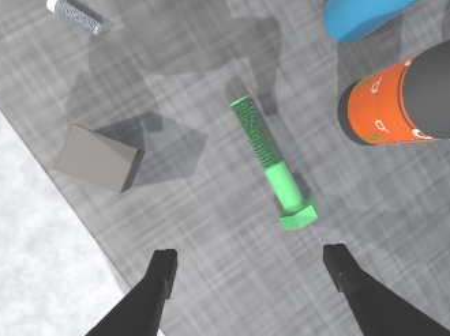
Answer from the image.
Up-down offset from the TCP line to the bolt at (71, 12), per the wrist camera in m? 0.117m up
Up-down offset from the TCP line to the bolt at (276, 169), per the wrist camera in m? 0.019m up
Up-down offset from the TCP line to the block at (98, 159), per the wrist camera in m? 0.036m up
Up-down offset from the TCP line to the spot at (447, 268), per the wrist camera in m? 0.075m down
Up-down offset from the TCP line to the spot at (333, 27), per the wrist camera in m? 0.112m up
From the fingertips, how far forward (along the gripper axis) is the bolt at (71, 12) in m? 0.094m
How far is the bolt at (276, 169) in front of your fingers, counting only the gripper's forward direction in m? 0.076m
